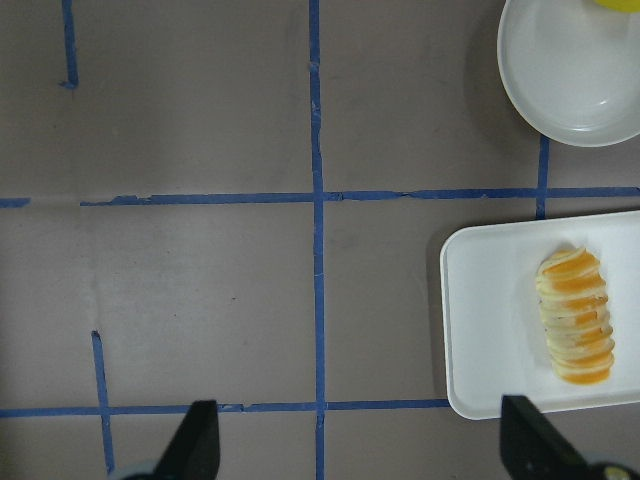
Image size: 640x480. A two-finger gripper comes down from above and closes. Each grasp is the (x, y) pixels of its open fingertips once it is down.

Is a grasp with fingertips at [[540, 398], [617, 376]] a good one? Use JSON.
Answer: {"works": false, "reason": "misses"}

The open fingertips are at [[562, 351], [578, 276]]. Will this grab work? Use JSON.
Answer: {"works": false, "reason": "too_narrow"}

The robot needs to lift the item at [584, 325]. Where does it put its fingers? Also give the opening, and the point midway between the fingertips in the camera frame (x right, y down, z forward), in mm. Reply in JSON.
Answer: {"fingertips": [[532, 323], [609, 304]], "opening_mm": 85, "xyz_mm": [268, 80, 500]}

